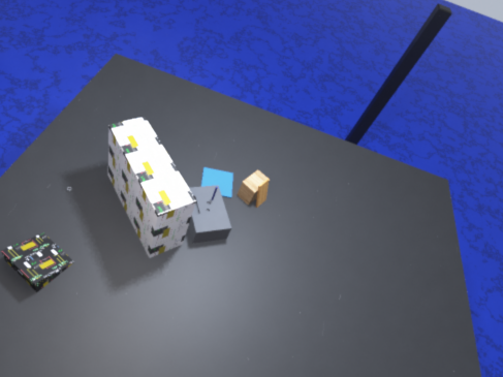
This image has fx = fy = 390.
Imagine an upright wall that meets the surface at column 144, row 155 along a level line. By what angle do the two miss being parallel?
roughly 90°

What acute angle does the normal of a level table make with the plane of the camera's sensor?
roughly 50°

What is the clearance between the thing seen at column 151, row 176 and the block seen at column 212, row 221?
roughly 0.024 m

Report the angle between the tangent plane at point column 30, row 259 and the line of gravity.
roughly 64°

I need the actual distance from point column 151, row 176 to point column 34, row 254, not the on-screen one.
roughly 0.287 m

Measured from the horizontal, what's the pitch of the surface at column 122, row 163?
roughly 90°

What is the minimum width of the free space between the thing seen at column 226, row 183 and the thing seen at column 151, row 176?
roughly 0.113 m

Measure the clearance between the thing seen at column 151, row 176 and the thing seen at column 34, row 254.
roughly 0.144 m

